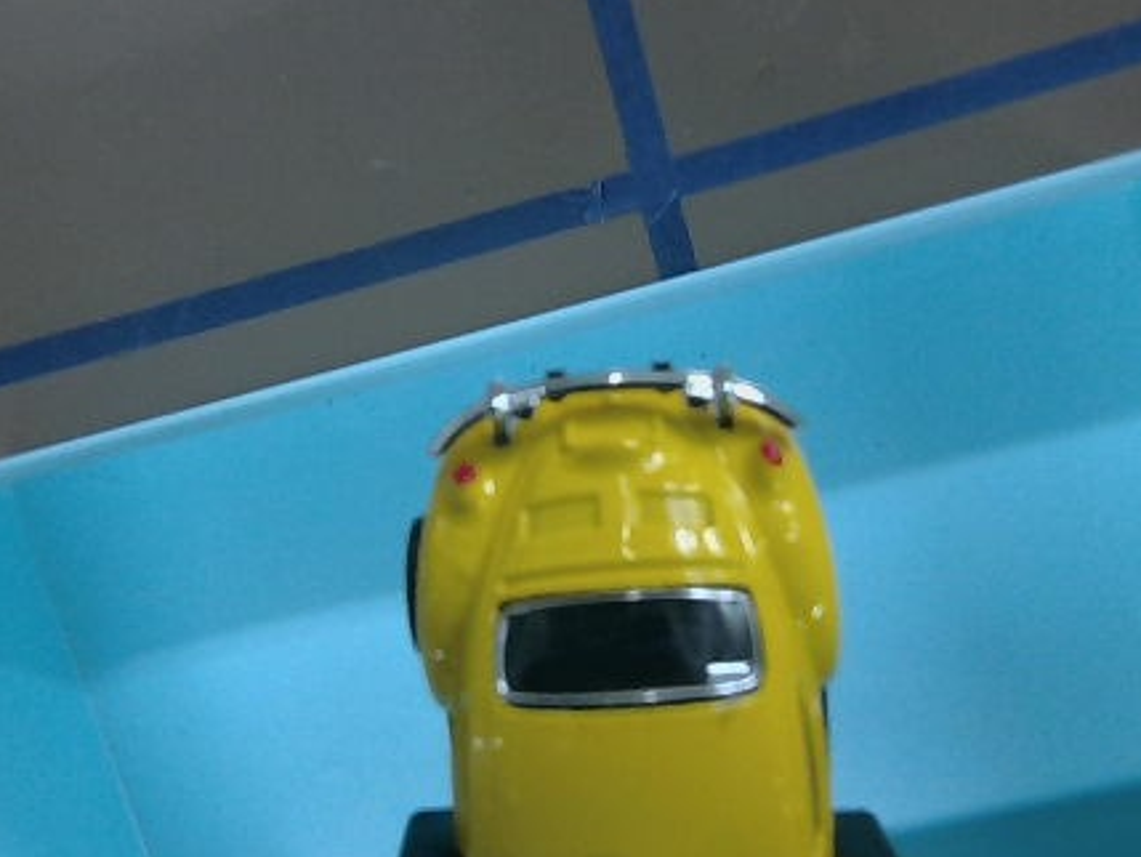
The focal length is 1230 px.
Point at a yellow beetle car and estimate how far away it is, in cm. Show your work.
Location: (626, 616)
Opposite edges: (450, 721), (825, 721)
Apparent size = 825 − 450 = 375 px
Real size ≈ 4.2 cm
Distance from the camera = focal length × real size ÷ apparent size = 1230 × 4.2 ÷ 375 = 13.8 cm
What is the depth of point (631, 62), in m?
0.299
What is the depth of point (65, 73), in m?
0.315
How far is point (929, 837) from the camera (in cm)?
32.3
